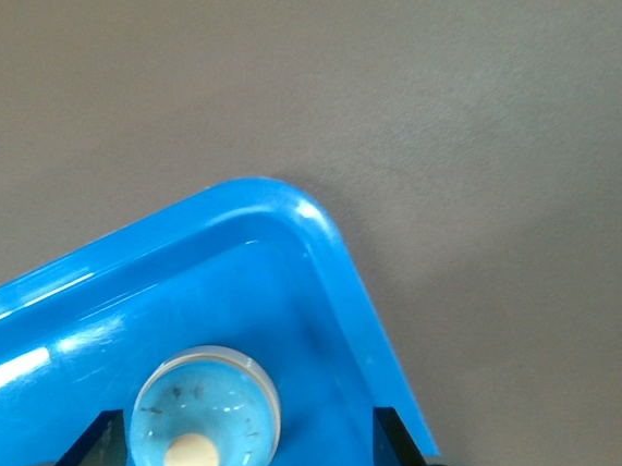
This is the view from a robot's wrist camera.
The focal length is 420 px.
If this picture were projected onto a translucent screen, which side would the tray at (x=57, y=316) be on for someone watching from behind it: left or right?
right
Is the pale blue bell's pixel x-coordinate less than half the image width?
yes
